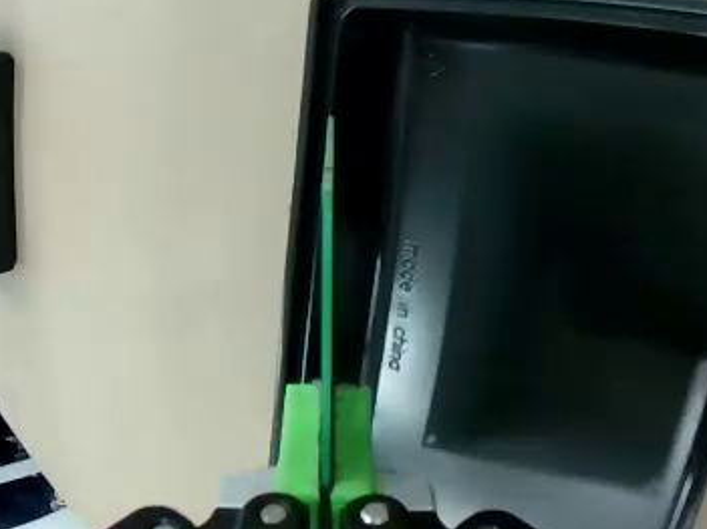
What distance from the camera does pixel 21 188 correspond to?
48.6cm

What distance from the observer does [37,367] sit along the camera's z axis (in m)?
0.517

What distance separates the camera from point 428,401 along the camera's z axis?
0.749 ft

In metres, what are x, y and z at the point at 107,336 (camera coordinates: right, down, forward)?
(-0.143, 0.043, 0.404)

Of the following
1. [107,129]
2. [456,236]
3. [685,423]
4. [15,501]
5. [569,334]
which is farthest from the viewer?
[15,501]

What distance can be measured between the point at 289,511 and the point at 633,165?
11.7cm

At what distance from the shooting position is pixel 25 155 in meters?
0.469

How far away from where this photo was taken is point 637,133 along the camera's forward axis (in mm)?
165

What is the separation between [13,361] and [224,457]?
32.8cm

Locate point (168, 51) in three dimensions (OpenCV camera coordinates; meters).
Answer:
(-0.084, -0.097, 0.313)

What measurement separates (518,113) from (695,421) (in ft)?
0.306

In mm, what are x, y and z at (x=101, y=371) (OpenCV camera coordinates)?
(-153, 66, 420)

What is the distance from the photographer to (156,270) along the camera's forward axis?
34.8 centimetres

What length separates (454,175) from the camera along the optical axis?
0.683 feet

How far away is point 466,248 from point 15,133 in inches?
15.82

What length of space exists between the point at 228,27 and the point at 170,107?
2.28 inches

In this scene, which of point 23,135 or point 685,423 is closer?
point 685,423

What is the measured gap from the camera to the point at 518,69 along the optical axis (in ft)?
0.611

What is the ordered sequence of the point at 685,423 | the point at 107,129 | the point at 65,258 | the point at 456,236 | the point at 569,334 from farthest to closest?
the point at 65,258 → the point at 107,129 → the point at 456,236 → the point at 569,334 → the point at 685,423

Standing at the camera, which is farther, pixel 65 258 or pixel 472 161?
pixel 65 258

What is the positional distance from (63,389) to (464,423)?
1.160ft

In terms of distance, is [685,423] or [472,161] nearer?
[685,423]

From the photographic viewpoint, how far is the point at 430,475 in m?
0.231
